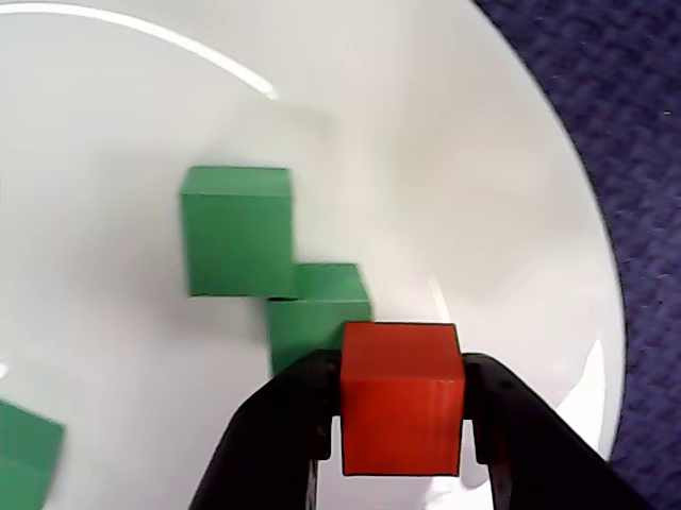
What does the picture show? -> A dark gripper holds a red block over a white, shiny dish with green blocks in it, on a dark blue woven surface.
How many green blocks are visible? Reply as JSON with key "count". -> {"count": 3}
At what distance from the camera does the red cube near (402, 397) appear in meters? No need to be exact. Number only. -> 0.11
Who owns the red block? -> I can't tell who owns it from a photo.
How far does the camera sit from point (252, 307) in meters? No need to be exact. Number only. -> 0.13
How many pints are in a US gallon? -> Eight pints
